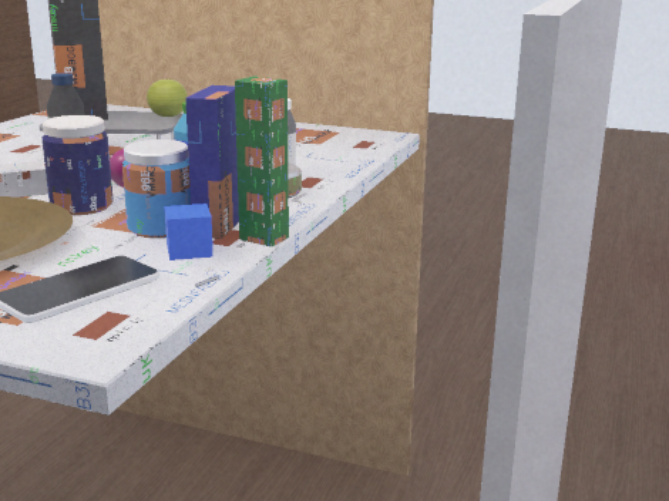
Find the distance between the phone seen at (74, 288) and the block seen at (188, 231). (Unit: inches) The vector from the phone seen at (74, 288) to the block seen at (188, 231) has a length of 5.7 inches.
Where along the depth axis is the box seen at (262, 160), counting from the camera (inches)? The box seen at (262, 160) appears at a camera distance of 36.8 inches.
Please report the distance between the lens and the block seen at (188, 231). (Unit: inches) In this image, the depth of the block seen at (188, 231) is roughly 36.2 inches.
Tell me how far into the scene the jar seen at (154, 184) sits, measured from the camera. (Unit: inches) Relative to the camera, the jar seen at (154, 184) sits at a depth of 37.9 inches.
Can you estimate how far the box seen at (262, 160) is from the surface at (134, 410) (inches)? The straight-line distance between the surface at (134, 410) and the box seen at (262, 160) is 49.8 inches.
